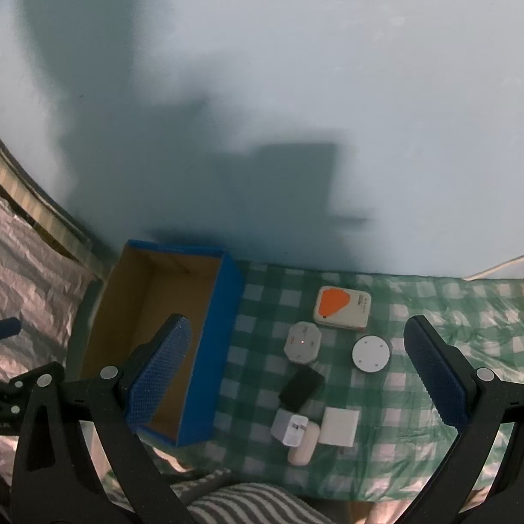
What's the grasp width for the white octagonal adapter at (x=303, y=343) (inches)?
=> 2.2 in
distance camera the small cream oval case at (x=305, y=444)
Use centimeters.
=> 30.4 cm
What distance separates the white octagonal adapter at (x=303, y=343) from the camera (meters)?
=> 0.415 m
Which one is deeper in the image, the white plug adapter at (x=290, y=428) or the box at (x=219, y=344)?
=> the box
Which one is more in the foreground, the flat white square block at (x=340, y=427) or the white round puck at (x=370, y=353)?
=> the flat white square block
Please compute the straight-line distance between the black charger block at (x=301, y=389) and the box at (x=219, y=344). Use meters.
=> 0.152 m
